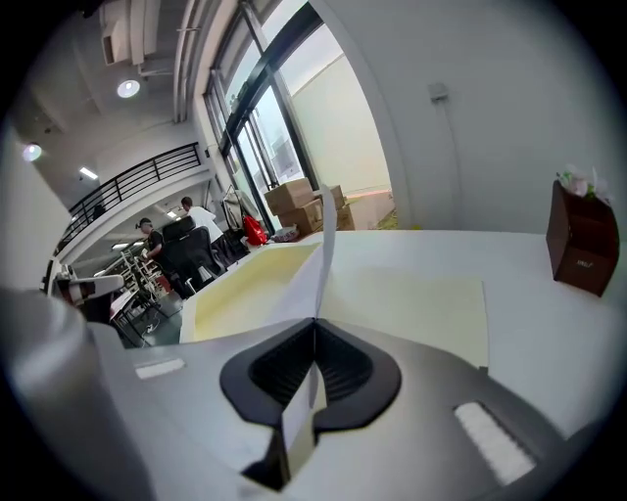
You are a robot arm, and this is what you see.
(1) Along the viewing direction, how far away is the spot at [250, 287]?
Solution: 366 mm.
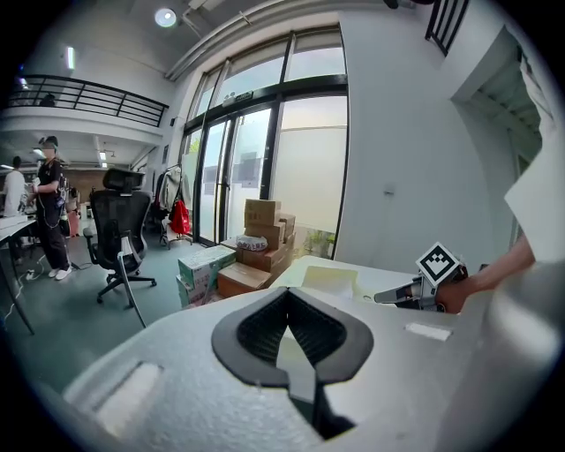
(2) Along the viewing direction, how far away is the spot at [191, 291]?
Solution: 587 mm.
